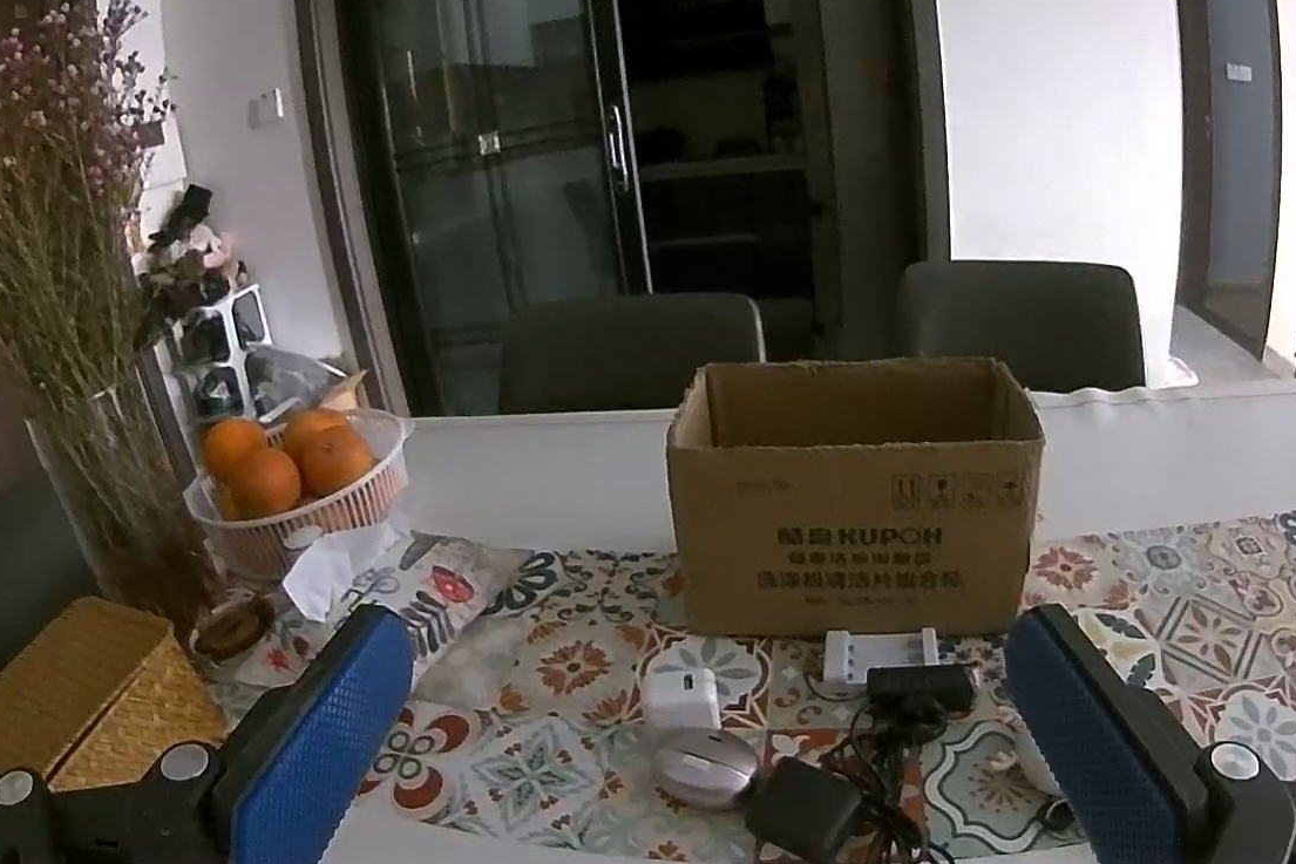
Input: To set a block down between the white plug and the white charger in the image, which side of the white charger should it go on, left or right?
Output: Left
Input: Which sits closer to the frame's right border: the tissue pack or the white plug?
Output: The white plug
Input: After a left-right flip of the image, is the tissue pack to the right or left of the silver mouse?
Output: Right
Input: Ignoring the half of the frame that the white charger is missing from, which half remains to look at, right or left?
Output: Right
